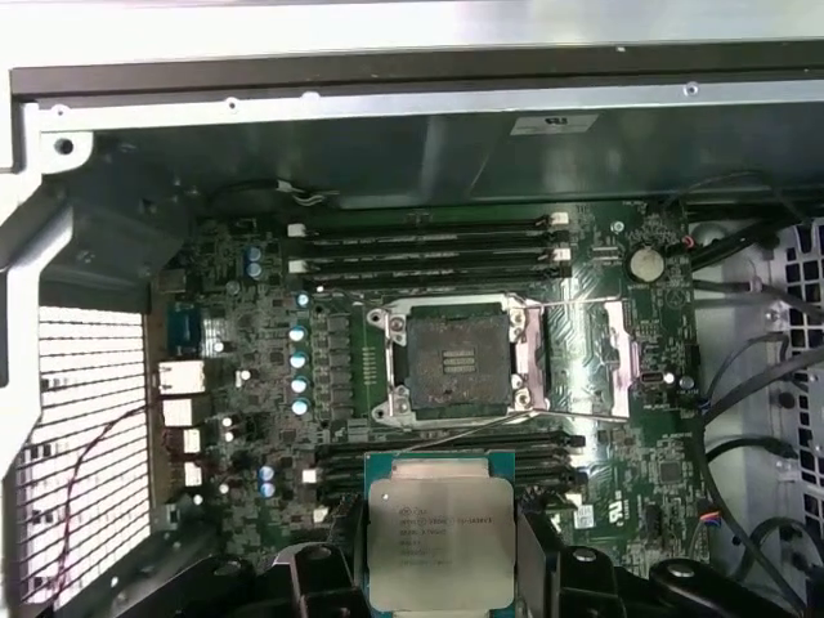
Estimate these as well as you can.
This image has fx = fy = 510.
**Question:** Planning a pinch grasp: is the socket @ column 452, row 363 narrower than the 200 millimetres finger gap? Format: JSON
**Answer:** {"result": true}

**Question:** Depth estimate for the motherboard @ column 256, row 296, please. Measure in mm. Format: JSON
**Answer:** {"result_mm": 297}

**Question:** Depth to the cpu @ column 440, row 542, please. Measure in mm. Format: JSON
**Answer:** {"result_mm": 149}

